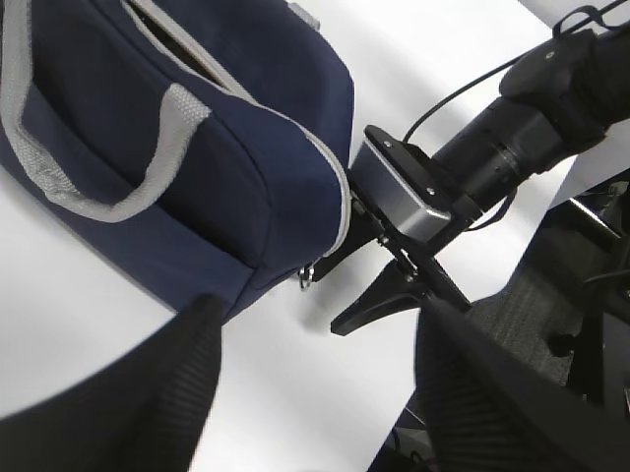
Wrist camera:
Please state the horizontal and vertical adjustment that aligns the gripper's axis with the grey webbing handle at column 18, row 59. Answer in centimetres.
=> 12.9 left; 6.2 up
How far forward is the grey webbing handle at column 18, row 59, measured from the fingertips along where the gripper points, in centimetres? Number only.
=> 11.7
